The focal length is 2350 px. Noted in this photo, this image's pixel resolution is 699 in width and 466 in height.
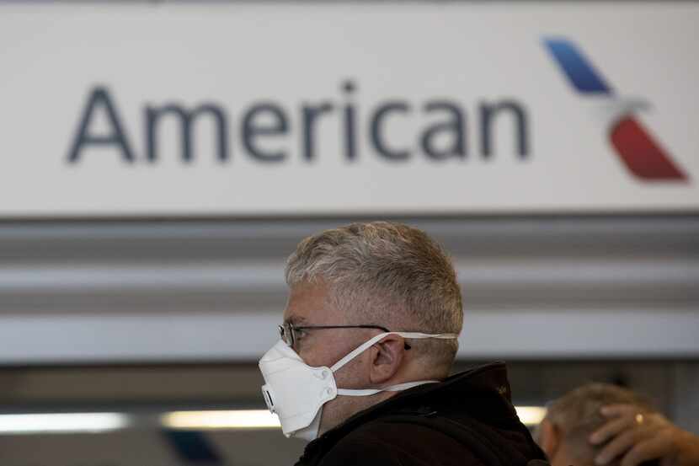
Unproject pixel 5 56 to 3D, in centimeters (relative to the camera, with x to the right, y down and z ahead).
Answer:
(-118, -60, 805)

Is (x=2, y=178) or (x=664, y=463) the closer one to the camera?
(x=664, y=463)

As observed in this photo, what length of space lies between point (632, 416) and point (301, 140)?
2.83 metres

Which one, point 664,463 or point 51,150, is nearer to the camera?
point 664,463

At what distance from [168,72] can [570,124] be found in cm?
142

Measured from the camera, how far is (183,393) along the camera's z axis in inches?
348

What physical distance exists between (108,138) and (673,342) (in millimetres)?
2135

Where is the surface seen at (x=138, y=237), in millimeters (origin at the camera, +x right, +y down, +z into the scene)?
(-732, 15, 8148)

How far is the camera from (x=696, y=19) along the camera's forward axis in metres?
8.44

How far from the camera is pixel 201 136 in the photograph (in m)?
8.04

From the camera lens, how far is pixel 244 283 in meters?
8.24

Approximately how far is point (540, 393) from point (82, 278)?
1925mm

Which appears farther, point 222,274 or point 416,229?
point 222,274

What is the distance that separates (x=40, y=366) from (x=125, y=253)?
51cm

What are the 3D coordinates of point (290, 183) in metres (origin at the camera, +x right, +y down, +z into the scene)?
(-0.20, -0.17, 8.08)

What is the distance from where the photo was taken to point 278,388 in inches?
160

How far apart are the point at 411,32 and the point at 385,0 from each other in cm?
15

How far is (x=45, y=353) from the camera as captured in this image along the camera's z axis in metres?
8.20

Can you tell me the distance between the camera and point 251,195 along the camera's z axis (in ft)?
26.4

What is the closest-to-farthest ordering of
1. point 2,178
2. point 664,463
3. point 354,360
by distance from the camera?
point 354,360 → point 664,463 → point 2,178

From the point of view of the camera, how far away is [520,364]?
29.1ft

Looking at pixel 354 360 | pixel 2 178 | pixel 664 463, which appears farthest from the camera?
pixel 2 178

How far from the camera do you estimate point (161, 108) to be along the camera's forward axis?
804 cm
